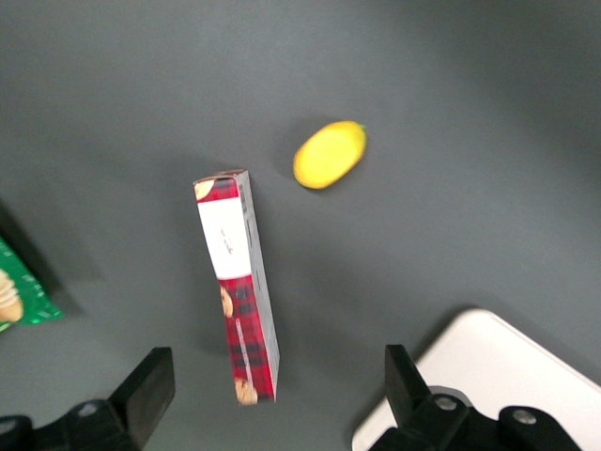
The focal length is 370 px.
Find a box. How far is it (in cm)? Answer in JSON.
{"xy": [238, 283], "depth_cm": 36.1}
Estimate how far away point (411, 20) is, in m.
0.378
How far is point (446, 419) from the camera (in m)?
0.096
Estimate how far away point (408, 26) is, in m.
0.380
